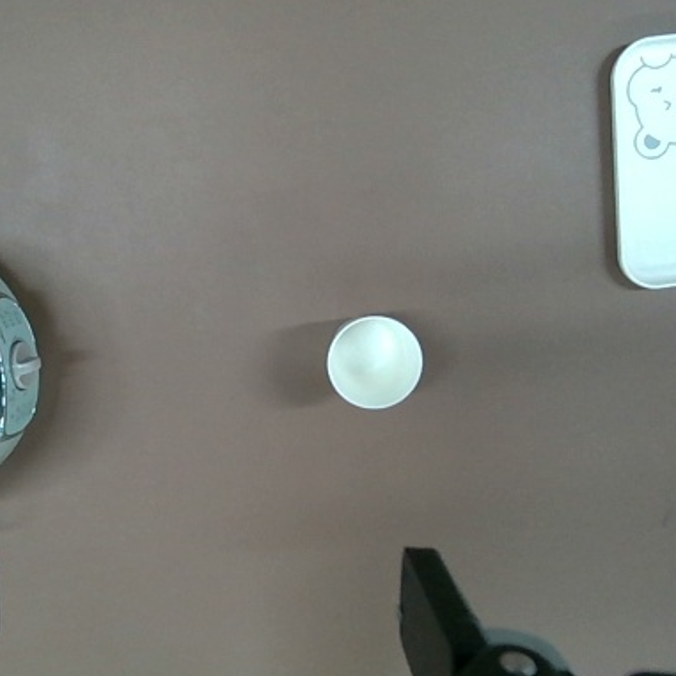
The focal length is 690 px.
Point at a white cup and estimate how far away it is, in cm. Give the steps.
Location: (375, 361)
Endpoints: (327, 362), (423, 362)
Apparent size = 423 - 327 = 96 px
Real size: about 8.2 cm
Depth = focal length * real size / apparent size = 690 * 8.2 / 96 = 58.9 cm
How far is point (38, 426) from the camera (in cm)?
66.2
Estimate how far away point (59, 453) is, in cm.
66.5
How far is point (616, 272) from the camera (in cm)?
63.4
